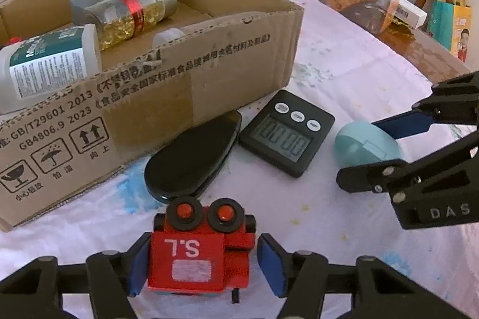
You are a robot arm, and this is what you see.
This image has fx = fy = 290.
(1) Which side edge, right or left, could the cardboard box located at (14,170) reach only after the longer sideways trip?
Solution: Right.
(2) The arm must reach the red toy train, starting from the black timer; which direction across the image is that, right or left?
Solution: Left.
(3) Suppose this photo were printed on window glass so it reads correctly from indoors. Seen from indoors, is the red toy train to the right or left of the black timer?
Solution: Left.
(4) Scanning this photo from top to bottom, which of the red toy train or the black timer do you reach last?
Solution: The red toy train.
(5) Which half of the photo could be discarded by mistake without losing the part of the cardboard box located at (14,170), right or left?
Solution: Right.
